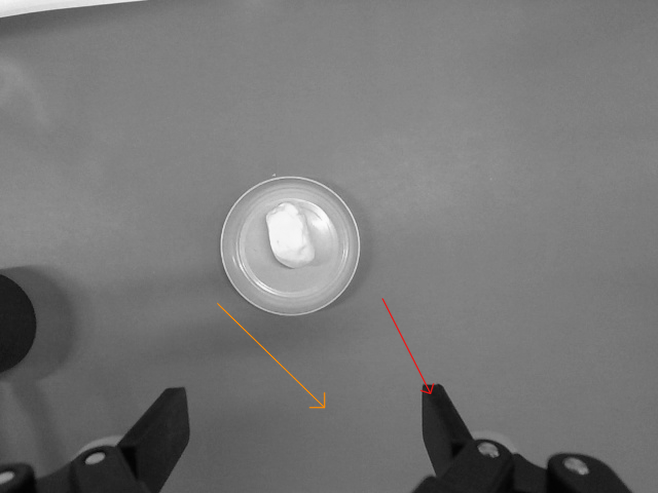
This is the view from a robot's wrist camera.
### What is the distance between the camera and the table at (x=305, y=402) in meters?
The camera is 0.595 m from the table at (x=305, y=402).

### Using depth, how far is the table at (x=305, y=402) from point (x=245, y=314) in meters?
My estimate is 0.160 m.

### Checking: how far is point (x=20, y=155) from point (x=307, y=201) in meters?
It's about 0.430 m.

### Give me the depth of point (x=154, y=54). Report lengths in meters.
Point (x=154, y=54) sits about 0.568 m away.

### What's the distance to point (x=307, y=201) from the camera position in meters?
Looks like 0.575 m.

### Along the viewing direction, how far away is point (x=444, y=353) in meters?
Roughly 0.589 m.

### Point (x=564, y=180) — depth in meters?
About 0.570 m.

